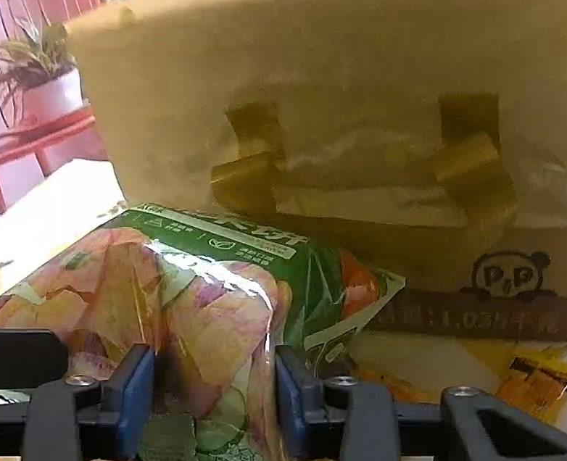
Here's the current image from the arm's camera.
**Please tell me whether pixel (54,415) or pixel (389,220) is farther from the camera. Reply in plain English.**
Of pixel (54,415) and pixel (389,220), the one sitting further away is pixel (389,220).

**does the box at (358,92) sit closer to the lens than the chip bag at (184,309) does
(yes/no)**
No.

**Could you estimate how far pixel (217,9) is from the camera? Reply in plain English.**
The depth of pixel (217,9) is 250 millimetres.

**Is pixel (143,312) more than 300 millimetres from where the picture was taken? (yes/no)**
No.

**What distance is pixel (161,80) from the camera at? Reply in plain English.**
Measured from the camera, pixel (161,80) is 286 millimetres away.

**How much distance lies between pixel (54,415) and the chip bag at (184,309), point to point? Reply in plain English.**
Going straight from pixel (54,415) to the chip bag at (184,309) covers 65 millimetres.

**From where the camera sits, does pixel (447,232) lie nearer than pixel (90,433)? (yes/no)**
No.

**How far is pixel (143,312) from the box at (358,92)? Reply in plain English.**
Going straight from pixel (143,312) to the box at (358,92) covers 160 millimetres.

